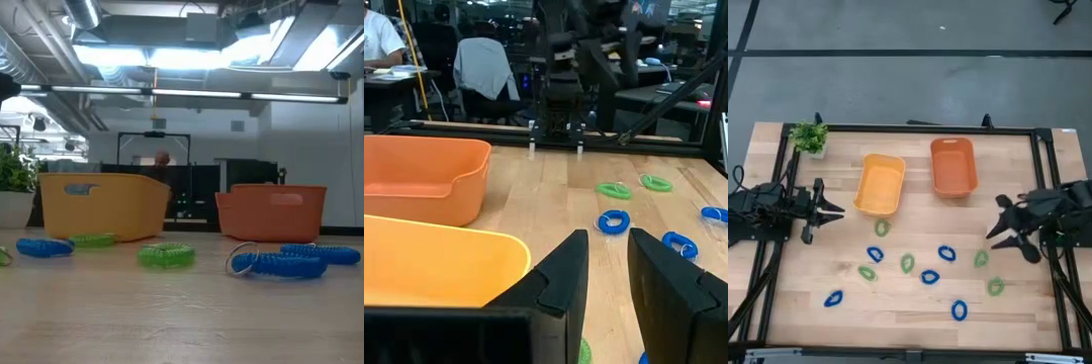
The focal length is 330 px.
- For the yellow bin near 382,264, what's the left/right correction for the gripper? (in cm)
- 18.0 cm left
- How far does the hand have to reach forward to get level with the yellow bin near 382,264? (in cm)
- 14.7 cm
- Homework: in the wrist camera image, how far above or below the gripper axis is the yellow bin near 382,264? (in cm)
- 10.7 cm down
